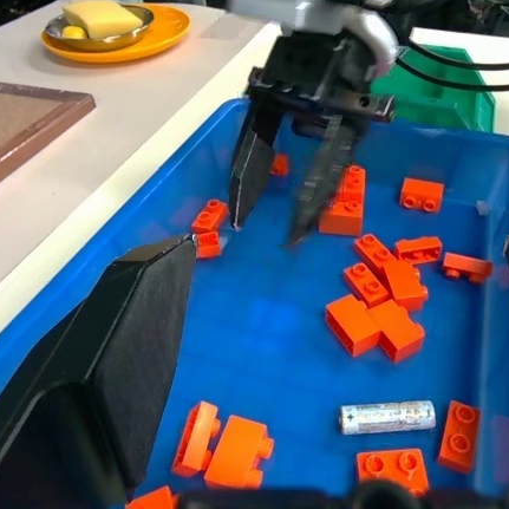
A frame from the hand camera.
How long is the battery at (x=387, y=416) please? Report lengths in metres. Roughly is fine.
0.05 metres.
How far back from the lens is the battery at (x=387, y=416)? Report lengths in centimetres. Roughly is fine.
23 centimetres.
